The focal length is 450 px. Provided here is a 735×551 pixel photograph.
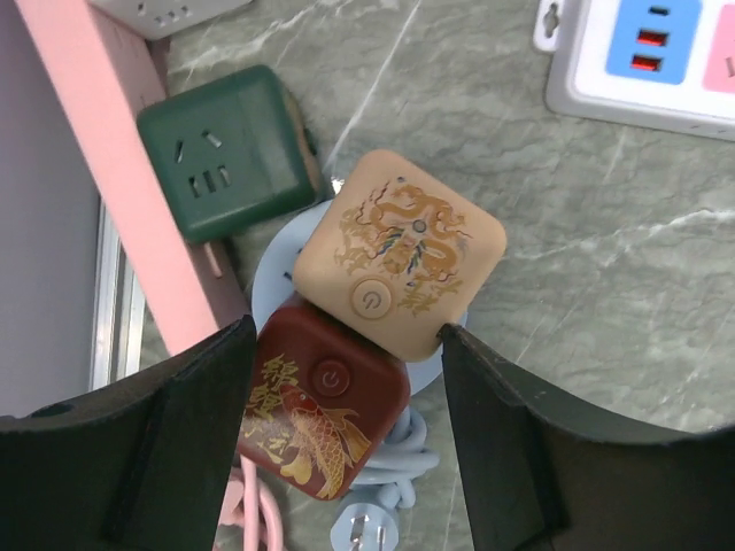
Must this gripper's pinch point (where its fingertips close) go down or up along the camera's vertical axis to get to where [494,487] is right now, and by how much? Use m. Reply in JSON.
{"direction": "down", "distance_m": 0.025}

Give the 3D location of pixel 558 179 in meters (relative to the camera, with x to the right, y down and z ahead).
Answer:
(0.098, -0.050, 0.226)

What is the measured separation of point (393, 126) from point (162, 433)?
0.181m

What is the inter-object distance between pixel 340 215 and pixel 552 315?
0.490ft

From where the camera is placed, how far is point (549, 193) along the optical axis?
228 mm

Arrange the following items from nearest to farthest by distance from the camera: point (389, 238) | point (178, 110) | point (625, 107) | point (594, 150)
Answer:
point (389, 238)
point (178, 110)
point (625, 107)
point (594, 150)

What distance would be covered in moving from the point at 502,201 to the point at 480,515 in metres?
0.164

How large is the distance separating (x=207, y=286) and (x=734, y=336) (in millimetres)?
273

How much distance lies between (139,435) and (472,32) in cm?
21.9

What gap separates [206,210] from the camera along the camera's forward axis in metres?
0.178

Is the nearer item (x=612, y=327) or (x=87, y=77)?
(x=87, y=77)

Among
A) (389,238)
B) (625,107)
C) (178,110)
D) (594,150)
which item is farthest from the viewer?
(594,150)

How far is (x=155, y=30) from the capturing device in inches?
7.87

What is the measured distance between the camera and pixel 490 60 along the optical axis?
0.709 ft

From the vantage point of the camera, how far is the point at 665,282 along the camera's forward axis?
0.235 meters

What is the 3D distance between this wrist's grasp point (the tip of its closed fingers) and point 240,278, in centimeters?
10.8

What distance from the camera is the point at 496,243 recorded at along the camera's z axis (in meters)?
0.144

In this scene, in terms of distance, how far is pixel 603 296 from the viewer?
0.237 metres

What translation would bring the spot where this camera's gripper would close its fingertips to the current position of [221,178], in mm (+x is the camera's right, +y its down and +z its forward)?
(-51, -57, 27)

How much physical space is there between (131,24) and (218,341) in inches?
6.09

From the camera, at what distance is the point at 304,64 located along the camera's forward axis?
0.218m

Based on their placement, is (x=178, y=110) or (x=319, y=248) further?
(x=178, y=110)

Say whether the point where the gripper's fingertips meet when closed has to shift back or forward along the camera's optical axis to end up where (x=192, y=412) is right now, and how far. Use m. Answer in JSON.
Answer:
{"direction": "back", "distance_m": 0.052}

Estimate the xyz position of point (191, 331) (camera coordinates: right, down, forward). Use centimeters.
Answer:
(-7.5, 2.3, 19.1)

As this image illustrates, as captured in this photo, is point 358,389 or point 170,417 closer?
point 170,417

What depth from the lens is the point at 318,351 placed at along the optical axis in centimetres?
14.5

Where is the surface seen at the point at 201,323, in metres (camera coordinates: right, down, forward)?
(-0.070, 0.019, 0.191)
